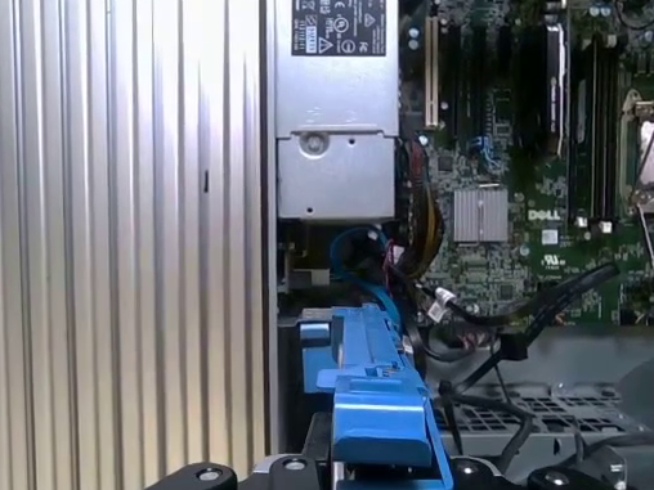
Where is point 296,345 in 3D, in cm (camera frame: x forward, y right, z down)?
(29.1, -1.7, 5.8)

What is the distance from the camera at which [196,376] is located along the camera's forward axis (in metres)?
0.439

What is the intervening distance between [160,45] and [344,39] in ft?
0.780

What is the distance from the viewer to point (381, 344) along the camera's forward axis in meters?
0.181

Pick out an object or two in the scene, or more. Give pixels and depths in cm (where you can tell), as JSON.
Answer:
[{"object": "blue carrier", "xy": [380, 412], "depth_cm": 11.3}, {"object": "blue cable", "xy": [381, 297]}]

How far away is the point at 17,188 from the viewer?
0.441m

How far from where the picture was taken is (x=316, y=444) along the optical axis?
0.128 meters

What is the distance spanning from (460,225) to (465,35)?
0.497 ft

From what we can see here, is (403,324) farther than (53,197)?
No

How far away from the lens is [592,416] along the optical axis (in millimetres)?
371

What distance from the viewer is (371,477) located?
10.7cm

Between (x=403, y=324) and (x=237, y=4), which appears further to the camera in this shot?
(x=237, y=4)

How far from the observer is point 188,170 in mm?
442

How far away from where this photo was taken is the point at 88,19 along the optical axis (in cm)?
44.2

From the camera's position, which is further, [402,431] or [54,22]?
[54,22]

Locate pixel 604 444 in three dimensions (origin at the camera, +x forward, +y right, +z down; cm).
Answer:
(30.4, 17.1, 12.3)

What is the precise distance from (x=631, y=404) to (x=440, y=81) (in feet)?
0.936

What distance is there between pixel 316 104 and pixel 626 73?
29.1 centimetres
